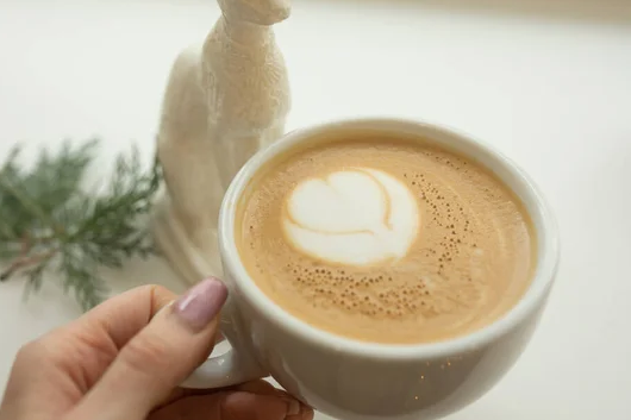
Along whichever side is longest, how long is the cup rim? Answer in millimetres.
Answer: 100 millimetres
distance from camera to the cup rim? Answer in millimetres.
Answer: 310 millimetres
